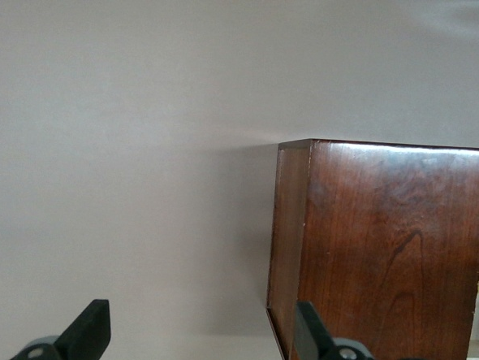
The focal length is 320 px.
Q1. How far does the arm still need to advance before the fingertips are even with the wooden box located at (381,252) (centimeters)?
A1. 26.4

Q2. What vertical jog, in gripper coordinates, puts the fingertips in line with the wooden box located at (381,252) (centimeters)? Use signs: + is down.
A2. 3.5

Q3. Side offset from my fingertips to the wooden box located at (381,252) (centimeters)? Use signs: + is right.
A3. 23.0

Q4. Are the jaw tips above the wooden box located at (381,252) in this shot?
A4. no

